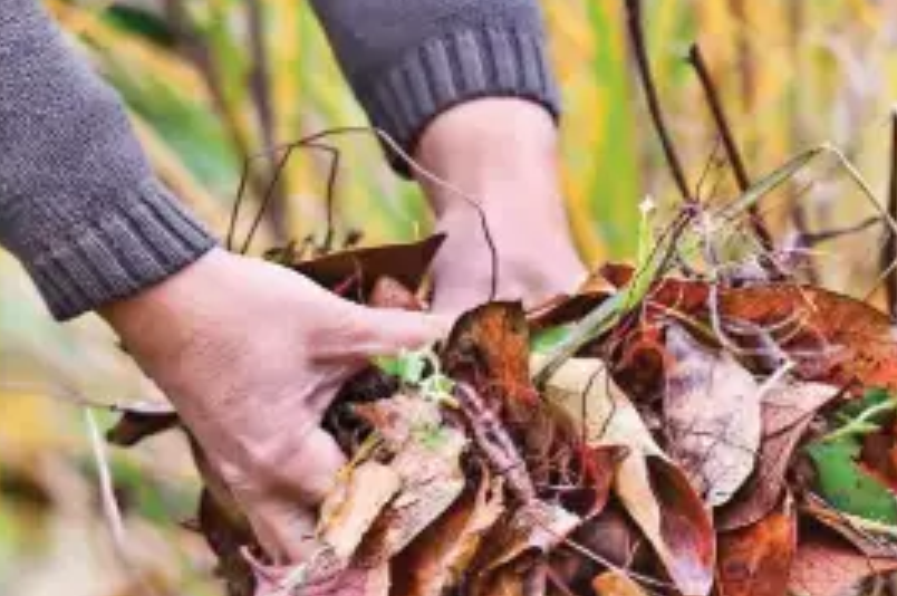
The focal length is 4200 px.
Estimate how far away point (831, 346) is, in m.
1.666
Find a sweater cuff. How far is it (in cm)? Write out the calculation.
Location: (460, 75)
Edge pixels: (363, 102), (547, 48)
Span in the image = √((547 - 363)² + (102 - 48)²) = 192 px
Actual span ≈ 8.7 cm
Depth = focal length × actual span / span in the image = 4200 × 8.7 / 192 = 190.3 cm
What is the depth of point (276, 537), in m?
1.724
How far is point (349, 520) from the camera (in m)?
1.661
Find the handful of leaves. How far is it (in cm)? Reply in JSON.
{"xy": [594, 520], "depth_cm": 166.7}
